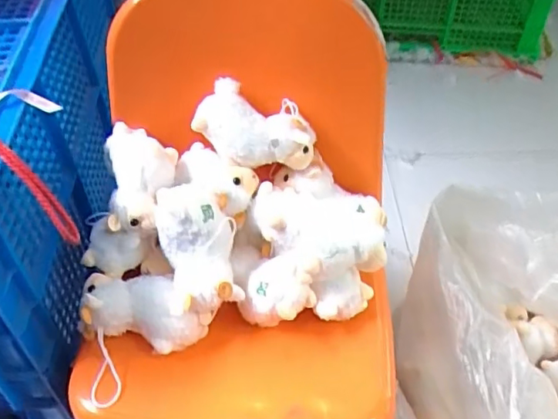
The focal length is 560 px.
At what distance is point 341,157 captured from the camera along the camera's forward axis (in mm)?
821

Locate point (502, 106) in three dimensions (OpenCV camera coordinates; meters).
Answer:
(0.530, -0.246, 1.353)

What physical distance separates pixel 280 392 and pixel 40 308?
258mm

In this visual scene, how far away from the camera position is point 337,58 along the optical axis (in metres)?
0.667

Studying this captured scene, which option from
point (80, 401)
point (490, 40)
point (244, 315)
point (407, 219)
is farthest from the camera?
point (490, 40)

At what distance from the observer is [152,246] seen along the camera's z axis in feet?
1.968

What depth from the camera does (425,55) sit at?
153.3 cm

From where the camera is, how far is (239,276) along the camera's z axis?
600 millimetres

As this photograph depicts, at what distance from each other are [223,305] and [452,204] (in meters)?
0.421

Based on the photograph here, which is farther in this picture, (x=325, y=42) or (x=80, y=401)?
(x=325, y=42)

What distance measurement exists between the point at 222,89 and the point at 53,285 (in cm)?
28.4

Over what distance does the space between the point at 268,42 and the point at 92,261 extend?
0.307m

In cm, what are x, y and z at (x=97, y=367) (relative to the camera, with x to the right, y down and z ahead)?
(-17.9, 15.6, 54.7)

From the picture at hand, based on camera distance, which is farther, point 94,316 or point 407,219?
point 407,219

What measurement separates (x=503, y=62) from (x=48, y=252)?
1.265 m

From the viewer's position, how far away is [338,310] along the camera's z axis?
1.918ft

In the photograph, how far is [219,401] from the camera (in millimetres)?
536

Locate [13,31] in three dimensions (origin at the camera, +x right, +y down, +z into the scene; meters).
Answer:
(-0.285, -0.191, 0.590)

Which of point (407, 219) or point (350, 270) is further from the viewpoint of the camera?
point (407, 219)

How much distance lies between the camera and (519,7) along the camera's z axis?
142.0 cm

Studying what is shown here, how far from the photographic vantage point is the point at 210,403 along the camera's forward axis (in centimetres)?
53.6

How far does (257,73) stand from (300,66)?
54 millimetres

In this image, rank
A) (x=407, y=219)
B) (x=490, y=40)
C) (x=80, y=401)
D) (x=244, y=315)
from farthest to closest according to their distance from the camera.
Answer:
(x=490, y=40) > (x=407, y=219) > (x=244, y=315) > (x=80, y=401)
